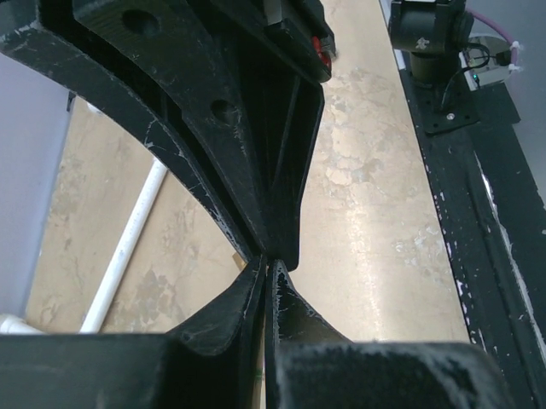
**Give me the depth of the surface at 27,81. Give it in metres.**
Its depth is about 0.802 metres.

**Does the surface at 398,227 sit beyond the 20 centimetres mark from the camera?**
yes

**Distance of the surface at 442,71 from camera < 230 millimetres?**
no

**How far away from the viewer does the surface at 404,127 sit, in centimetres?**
It's about 51.4 centimetres away.

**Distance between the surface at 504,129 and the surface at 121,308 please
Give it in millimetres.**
605 millimetres or so.

